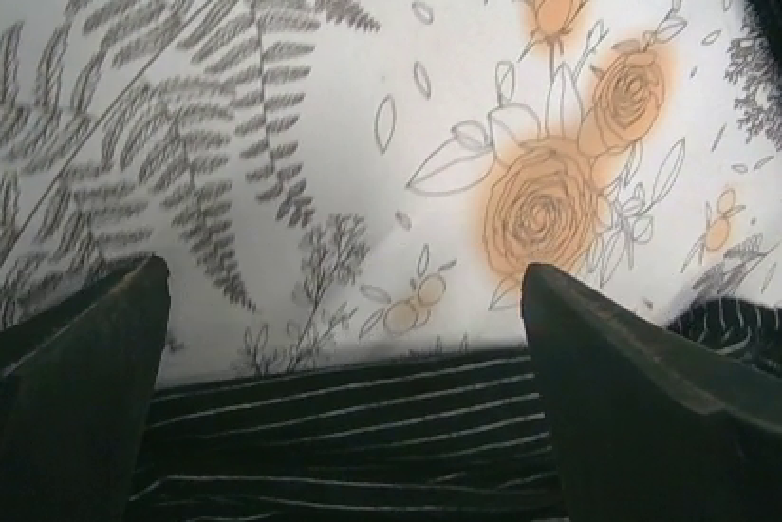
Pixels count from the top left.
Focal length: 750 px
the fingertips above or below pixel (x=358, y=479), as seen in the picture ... Above.
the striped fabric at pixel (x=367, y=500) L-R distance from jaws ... Right: 0.006 m.
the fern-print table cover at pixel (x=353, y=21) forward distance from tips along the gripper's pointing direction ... 0.047 m.
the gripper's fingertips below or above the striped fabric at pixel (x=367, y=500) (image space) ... Above.
